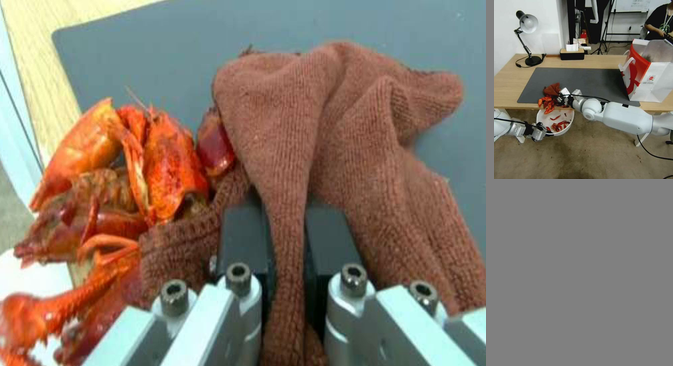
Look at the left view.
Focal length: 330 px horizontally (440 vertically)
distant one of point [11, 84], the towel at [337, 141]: Point [11, 84].
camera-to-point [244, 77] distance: 16.9 centimeters.
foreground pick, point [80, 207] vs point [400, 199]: Point [400, 199].
